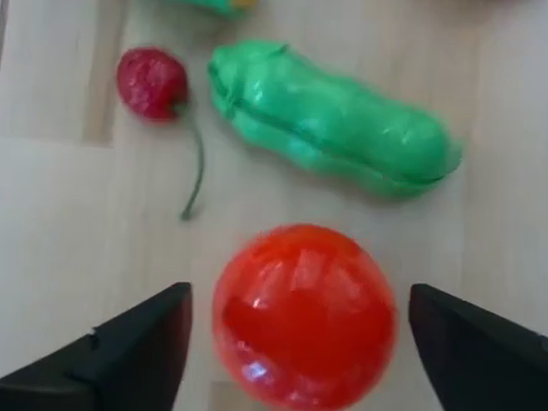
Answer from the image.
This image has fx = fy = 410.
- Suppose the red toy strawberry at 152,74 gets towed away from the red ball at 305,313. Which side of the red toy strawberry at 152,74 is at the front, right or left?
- left
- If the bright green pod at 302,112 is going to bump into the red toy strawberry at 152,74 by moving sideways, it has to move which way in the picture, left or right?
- left
